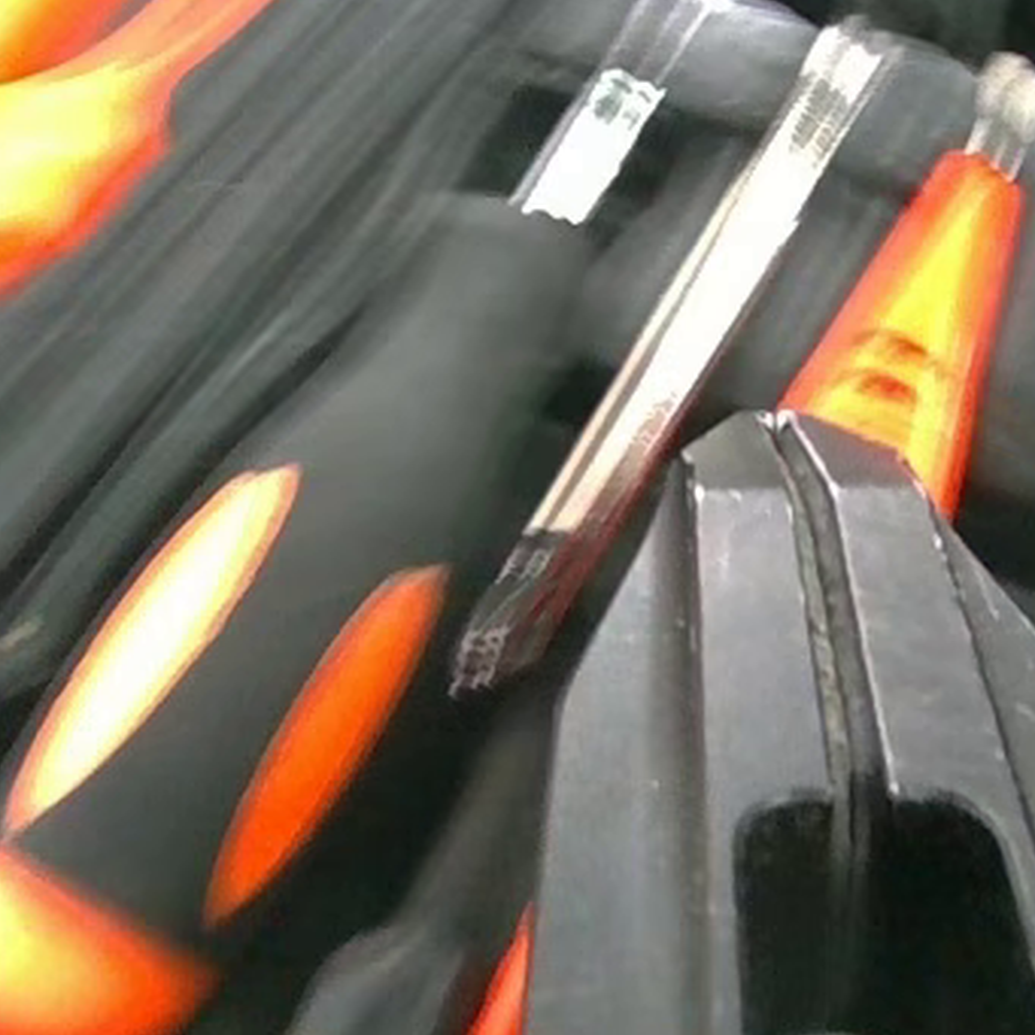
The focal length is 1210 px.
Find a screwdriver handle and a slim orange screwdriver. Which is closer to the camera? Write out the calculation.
Screwdriver handle: pixel (250, 672), depth ≈ 9.5 cm
Slim orange screwdriver: pixel (899, 362), depth ≈ 11.6 cm
Compare the depths: 9.5 < 11.6
Closer: screwdriver handle
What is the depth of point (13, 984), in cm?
8.6
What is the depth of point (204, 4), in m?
0.15
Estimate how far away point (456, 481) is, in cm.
10.8
